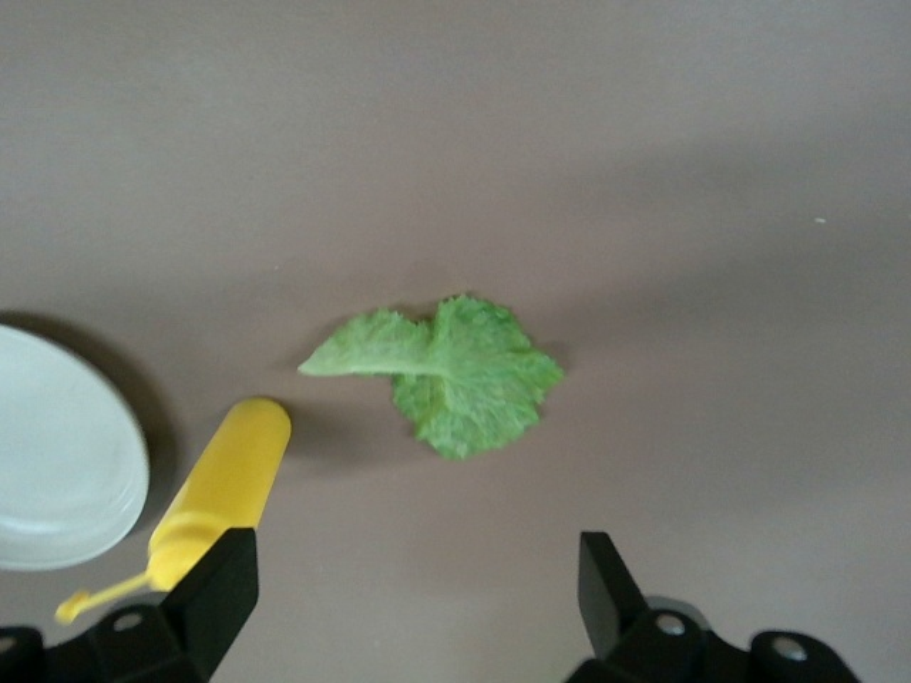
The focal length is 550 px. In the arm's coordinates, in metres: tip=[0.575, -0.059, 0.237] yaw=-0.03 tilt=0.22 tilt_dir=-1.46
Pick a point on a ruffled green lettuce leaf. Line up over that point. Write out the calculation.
Ruffled green lettuce leaf: at (447, 373)
Going straight down, the gripper lands at: (428, 326)
Offset right in the image: about 0.012 m
Offset up in the image: about -0.031 m
Image right, in the arm's axes = (cos(yaw), sin(yaw)) = (cos(-0.03), sin(-0.03)) = (1.000, -0.030)
Image up, in the arm's axes = (-sin(yaw), cos(yaw)) = (0.030, 1.000)
Move = offset right * image right + offset up * image up = 0.012 * (1.000, -0.030) + (-0.031) * (0.030, 1.000) = (0.011, -0.031) m
Target = tip + move = (0.575, -0.059) + (0.011, -0.031) = (0.586, -0.090) m
Length of the move = sqrt(0.011^2 + (-0.031)^2) = 0.033 m
Lined up already (within 0.02 m)? 0.033 >= 0.02, so no
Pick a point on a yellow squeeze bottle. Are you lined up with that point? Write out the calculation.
Yellow squeeze bottle: at (219, 491)
Going straight down, the gripper lands at: (428, 326)
Offset right in the image: about -0.113 m
Offset up in the image: about -0.060 m
Image right, in the arm's axes = (cos(yaw), sin(yaw)) = (cos(-0.03), sin(-0.03)) = (1.000, -0.030)
Image up, in the arm's axes = (-sin(yaw), cos(yaw)) = (0.030, 1.000)
Move = offset right * image right + offset up * image up = -0.113 * (1.000, -0.030) + (-0.060) * (0.030, 1.000) = (-0.115, -0.057) m
Target = tip + move = (0.575, -0.059) + (-0.115, -0.057) = (0.460, -0.116) m
Length of the move = sqrt((-0.115)^2 + (-0.057)^2) = 0.128 m
Lined up (within 0.02 m)? 0.128 >= 0.02, so no
